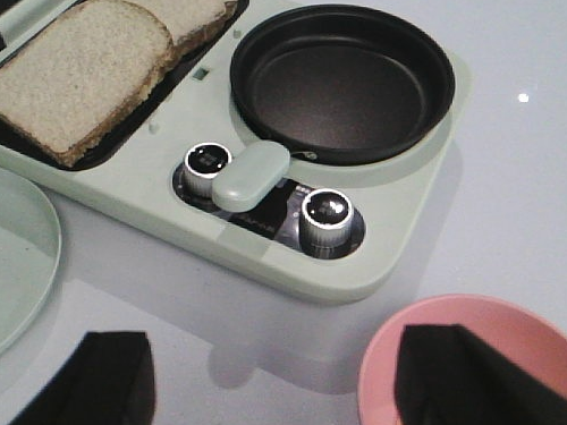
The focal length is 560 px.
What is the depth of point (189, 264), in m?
0.41
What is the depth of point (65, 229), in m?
0.42
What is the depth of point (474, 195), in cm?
44.7
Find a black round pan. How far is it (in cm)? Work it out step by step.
Location: (345, 83)
Endpoints: (231, 85), (454, 85)
Apparent span = 454 - 231 = 223 px
Real span ≈ 16.0 cm
Distance = focal length · real span / apparent span = 560 · 16.0 / 223 = 40.2 cm
